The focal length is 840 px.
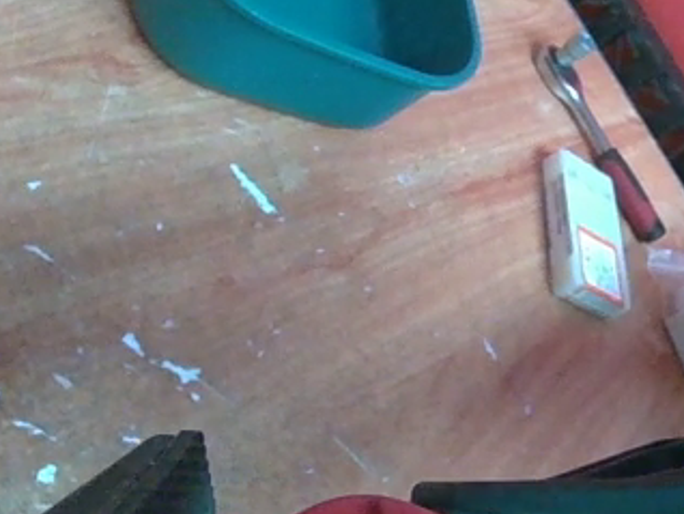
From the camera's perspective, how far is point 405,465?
35.3 centimetres

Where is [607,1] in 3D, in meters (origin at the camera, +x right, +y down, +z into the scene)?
(0.220, -0.212, 0.661)

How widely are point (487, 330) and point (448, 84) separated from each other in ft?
0.41

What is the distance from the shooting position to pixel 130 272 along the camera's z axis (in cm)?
31.7

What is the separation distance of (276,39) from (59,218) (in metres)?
0.10

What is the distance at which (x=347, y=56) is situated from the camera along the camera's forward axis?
1.107 feet

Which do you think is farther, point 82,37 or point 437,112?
point 437,112

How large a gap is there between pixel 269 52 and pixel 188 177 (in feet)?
0.20

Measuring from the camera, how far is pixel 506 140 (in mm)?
498

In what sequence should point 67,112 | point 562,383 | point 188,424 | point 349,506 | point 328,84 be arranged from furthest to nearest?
1. point 562,383
2. point 328,84
3. point 67,112
4. point 188,424
5. point 349,506

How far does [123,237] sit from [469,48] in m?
0.18

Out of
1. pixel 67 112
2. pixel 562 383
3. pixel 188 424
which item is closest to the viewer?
pixel 188 424

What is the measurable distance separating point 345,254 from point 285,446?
0.09 metres

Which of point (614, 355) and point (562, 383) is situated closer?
point (562, 383)

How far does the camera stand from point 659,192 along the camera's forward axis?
23.25 inches

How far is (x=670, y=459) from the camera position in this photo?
0.17 m

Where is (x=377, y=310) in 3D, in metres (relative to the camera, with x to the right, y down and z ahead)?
(0.017, 0.023, 0.379)

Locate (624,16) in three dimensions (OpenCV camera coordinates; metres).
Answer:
(0.233, -0.199, 0.657)

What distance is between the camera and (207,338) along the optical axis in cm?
32.4

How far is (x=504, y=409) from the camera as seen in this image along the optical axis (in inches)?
15.76

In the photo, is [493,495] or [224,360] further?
[224,360]

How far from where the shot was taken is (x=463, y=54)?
0.40 metres

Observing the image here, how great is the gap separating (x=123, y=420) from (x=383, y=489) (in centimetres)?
10.8
